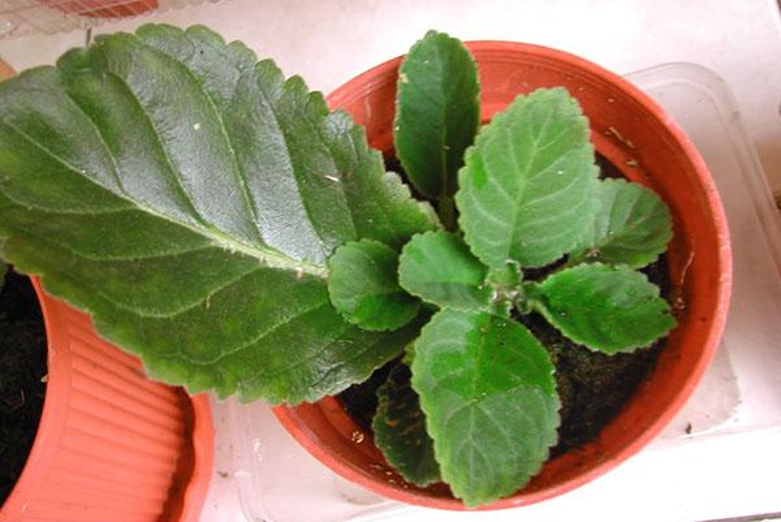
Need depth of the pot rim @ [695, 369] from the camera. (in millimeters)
approx. 328 mm
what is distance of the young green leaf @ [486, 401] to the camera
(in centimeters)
approx. 31.1 cm
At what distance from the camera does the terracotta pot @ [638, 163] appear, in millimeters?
approx. 364 mm
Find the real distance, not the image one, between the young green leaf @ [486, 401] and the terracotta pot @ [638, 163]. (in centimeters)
approx. 9.6 cm
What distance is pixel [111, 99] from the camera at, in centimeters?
approx. 30.3 cm
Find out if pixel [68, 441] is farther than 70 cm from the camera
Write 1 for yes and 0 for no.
0
